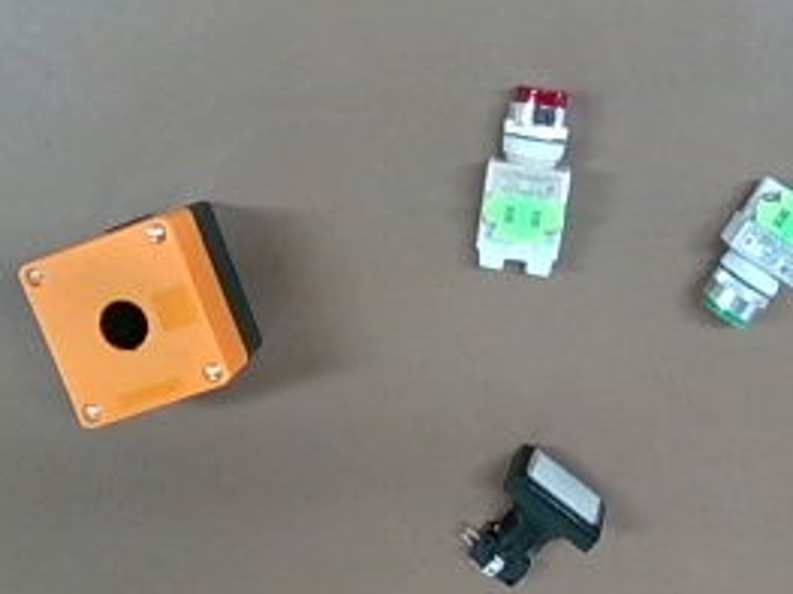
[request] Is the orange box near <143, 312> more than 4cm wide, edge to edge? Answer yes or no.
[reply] Yes
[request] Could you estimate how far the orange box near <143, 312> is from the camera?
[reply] 509mm
